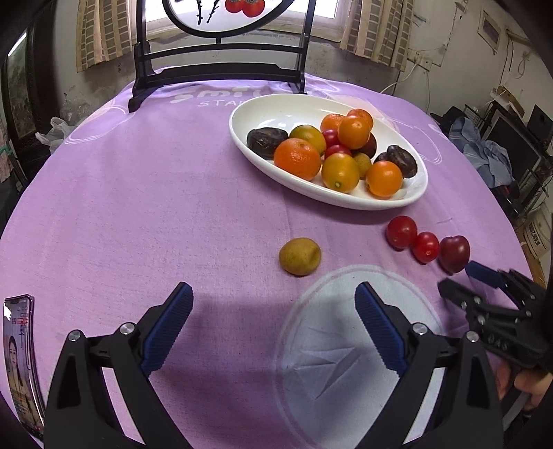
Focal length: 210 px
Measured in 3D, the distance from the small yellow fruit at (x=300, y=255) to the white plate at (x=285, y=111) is 24.6 cm.
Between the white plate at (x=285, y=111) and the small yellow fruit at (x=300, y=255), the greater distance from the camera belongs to the white plate.
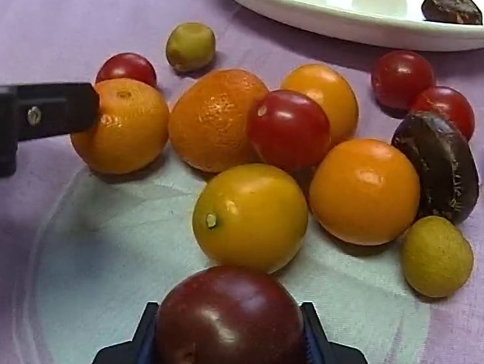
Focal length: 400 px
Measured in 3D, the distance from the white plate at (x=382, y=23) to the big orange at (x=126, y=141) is 13.1 cm.
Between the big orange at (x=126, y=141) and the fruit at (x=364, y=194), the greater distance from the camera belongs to the big orange.
